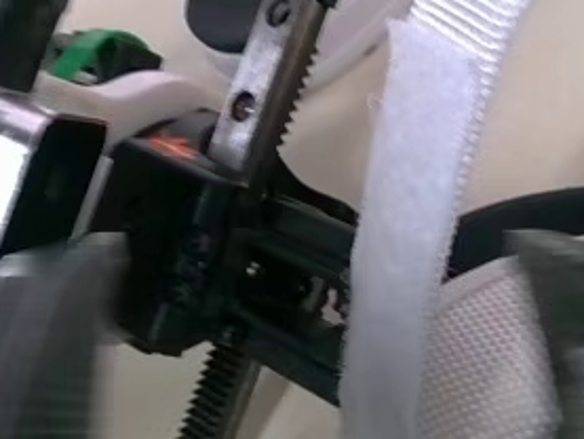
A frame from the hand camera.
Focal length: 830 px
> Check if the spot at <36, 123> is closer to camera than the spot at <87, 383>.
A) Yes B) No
B)
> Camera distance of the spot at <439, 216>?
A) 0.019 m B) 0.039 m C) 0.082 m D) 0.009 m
C)
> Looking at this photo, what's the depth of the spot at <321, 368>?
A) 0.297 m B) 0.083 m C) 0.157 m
C)
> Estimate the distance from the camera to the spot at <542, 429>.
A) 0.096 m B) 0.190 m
A)
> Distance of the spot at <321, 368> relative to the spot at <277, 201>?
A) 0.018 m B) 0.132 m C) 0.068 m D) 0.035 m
D)
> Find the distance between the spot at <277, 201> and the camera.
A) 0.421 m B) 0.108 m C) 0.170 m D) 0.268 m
C)
